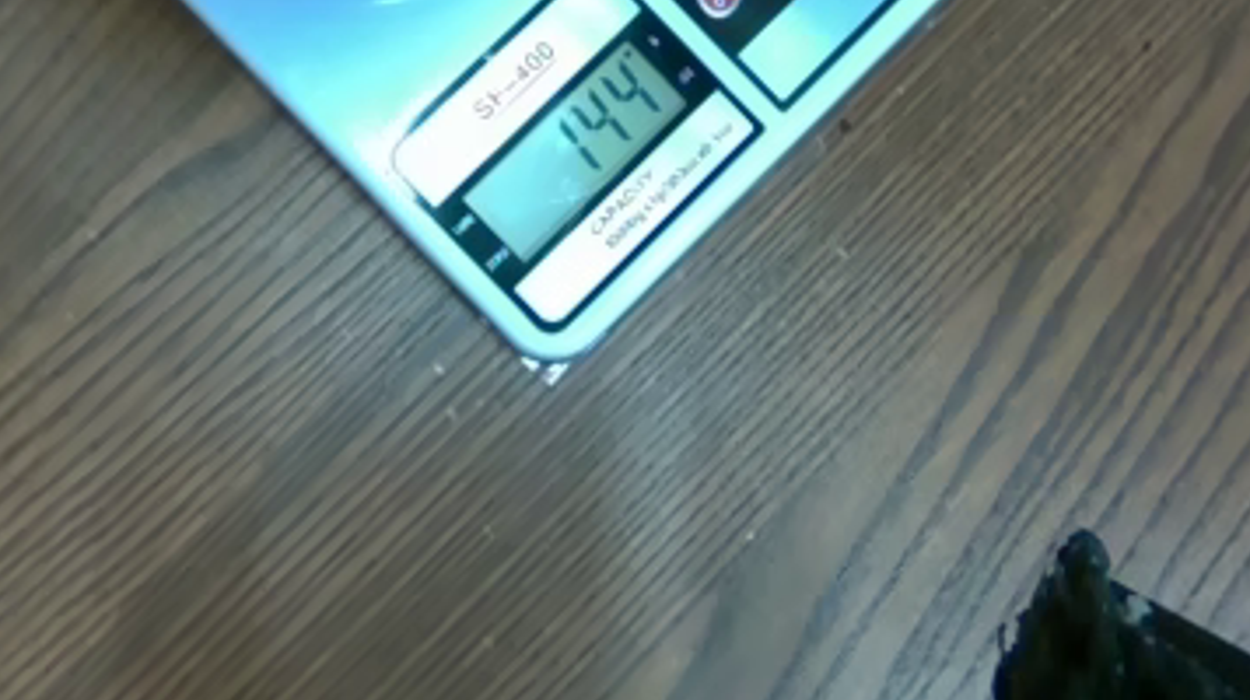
Operator: How wide is the display located at (600,127), so I know how far to open the claw? Answer in a sentence.
Robot: It's about 2.0 cm across.
Operator: What would the display located at (600,127) measure tip to tip? Answer in a sentence.
Robot: It's about 5.2 cm long.
